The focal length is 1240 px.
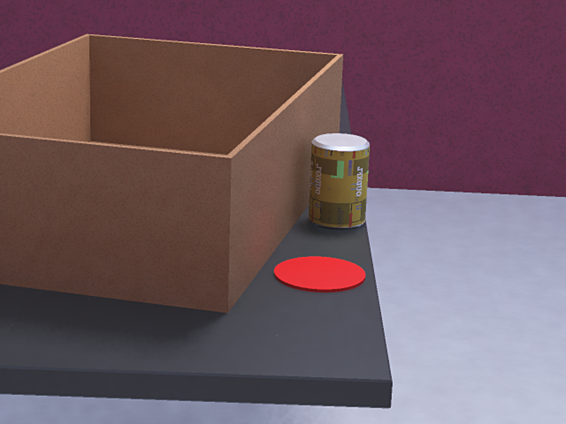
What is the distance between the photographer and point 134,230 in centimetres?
130.7

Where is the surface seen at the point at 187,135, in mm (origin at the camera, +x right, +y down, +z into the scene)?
(-147, -117, 1901)

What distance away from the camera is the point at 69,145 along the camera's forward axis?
1.295 m

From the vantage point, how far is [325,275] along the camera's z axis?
55.72 inches

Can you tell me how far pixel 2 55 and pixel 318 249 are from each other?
306.2 cm

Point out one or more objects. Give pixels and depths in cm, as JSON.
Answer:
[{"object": "can", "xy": [339, 181], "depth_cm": 155.8}]

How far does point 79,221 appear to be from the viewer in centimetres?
131.9

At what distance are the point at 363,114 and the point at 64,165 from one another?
3088 millimetres

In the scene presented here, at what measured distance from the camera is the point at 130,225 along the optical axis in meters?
1.306

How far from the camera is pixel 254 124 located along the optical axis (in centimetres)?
187.0

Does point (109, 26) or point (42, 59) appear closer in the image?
point (42, 59)

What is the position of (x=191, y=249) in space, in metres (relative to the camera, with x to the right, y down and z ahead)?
(-0.096, 0.039, 1.298)

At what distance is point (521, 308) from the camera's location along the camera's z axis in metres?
3.381

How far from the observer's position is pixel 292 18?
4244 mm

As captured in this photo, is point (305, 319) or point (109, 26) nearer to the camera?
point (305, 319)

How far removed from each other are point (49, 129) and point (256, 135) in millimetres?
528

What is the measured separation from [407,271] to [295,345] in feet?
7.918

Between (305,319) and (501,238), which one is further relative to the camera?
(501,238)
